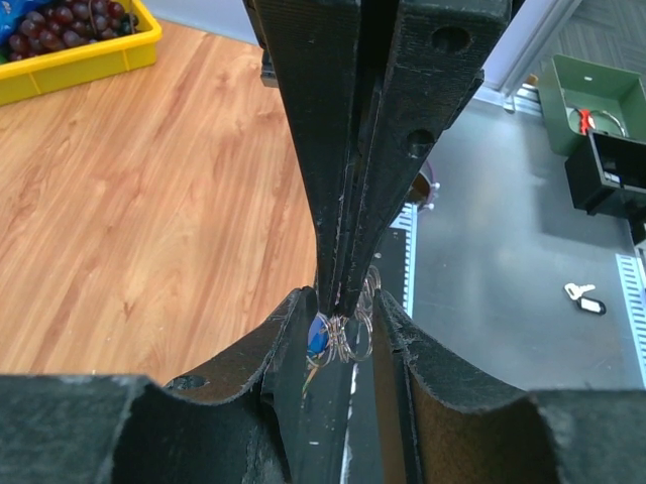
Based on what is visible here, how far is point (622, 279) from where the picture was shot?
65.2 centimetres

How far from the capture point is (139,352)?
1.584 feet

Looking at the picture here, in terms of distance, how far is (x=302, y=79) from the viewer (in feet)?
0.327

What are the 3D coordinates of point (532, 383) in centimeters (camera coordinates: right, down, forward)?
(26.9, 18.2, 54.3)

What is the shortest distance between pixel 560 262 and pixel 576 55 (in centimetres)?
250.7

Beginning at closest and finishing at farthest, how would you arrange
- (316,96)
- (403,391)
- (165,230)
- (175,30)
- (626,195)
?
(403,391), (316,96), (165,230), (626,195), (175,30)

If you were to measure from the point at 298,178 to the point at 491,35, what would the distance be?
1.838ft

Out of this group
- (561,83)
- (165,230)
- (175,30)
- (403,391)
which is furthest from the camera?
(561,83)

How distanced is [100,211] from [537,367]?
595 millimetres

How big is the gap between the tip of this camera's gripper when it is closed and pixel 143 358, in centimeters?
40.1

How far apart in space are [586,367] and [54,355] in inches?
25.50

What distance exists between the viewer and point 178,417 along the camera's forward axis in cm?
3.9

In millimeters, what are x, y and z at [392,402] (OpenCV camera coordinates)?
(14, 34, 90)

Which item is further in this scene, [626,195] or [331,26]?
[626,195]

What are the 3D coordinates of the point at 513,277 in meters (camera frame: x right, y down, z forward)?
(0.275, 0.052, 0.617)

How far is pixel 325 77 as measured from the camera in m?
0.099

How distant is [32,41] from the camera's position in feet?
1.905

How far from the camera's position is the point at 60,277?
50.7cm

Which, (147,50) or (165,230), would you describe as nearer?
(165,230)

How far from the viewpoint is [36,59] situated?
57.7cm

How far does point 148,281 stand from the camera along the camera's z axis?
0.524 meters

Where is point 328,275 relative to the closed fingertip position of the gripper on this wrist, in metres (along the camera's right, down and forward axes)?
(-0.003, -0.007, 0.000)

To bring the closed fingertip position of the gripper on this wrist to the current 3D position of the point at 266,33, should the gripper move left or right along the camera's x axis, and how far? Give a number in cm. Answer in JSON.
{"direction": "left", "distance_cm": 1.7}

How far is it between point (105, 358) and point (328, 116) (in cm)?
46.0

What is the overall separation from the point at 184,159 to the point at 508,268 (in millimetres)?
489

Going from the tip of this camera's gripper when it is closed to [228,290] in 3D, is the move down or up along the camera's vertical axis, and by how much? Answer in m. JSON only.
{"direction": "down", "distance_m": 0.041}

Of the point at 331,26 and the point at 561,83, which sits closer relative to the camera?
the point at 331,26
